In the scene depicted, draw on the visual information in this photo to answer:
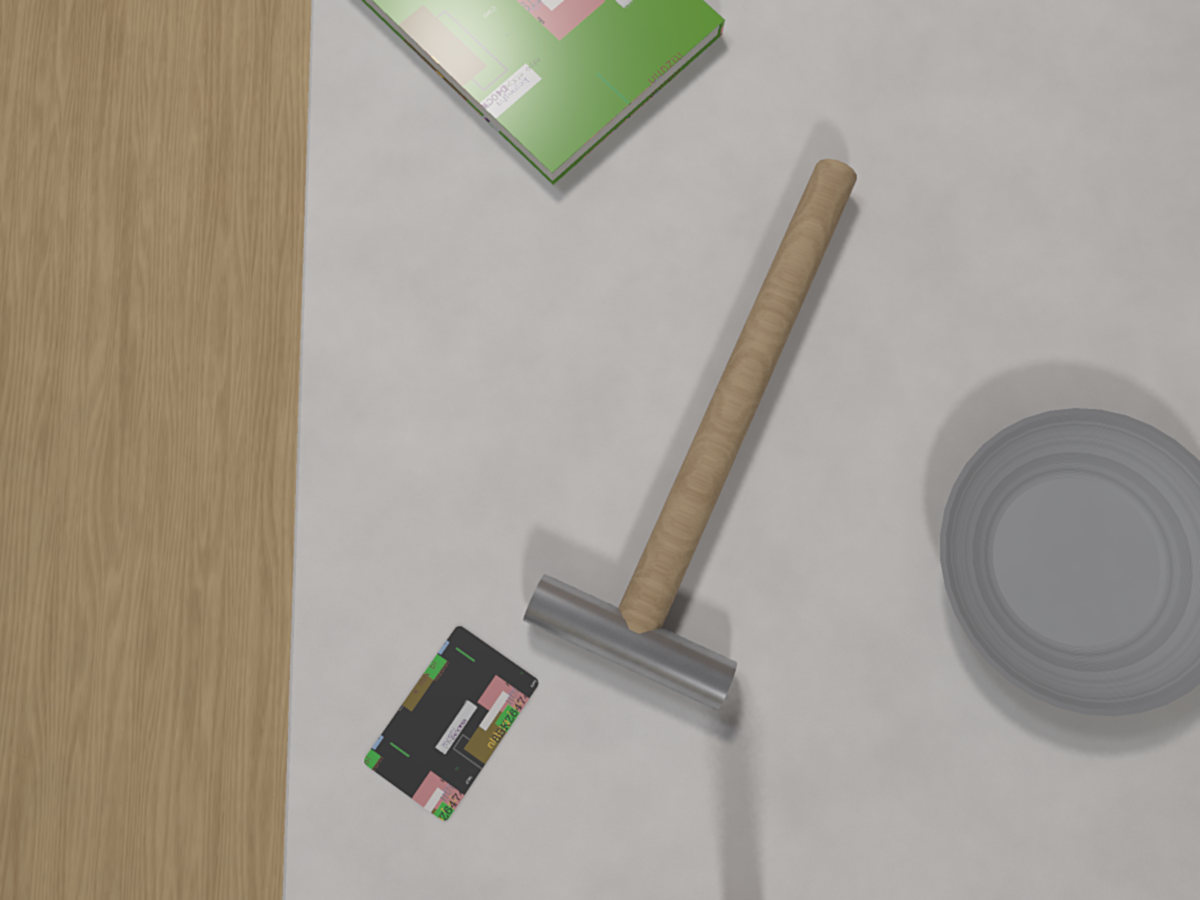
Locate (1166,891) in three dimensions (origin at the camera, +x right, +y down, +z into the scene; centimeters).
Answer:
(28.9, 22.5, 51.6)

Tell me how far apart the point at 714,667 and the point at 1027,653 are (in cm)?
16.6

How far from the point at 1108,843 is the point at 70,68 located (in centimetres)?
153.1

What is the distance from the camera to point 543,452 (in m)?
0.560

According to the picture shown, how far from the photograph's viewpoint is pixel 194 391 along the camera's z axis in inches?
51.94

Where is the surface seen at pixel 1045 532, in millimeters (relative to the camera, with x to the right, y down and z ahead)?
(242, 45, 549)

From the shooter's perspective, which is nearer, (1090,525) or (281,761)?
(1090,525)

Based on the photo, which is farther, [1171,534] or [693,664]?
[1171,534]

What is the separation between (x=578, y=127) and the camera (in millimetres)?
583

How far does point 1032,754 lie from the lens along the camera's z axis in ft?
1.735

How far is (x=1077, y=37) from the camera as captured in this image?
0.615 m

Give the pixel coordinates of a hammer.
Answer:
[702, 476]

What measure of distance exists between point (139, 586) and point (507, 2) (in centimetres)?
95.4

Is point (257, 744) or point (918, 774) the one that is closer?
point (918, 774)

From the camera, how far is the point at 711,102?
60.4cm

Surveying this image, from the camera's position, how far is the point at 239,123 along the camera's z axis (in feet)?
4.585

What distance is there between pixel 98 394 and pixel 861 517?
43.68 inches

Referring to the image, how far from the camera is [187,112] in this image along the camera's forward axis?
140.1cm
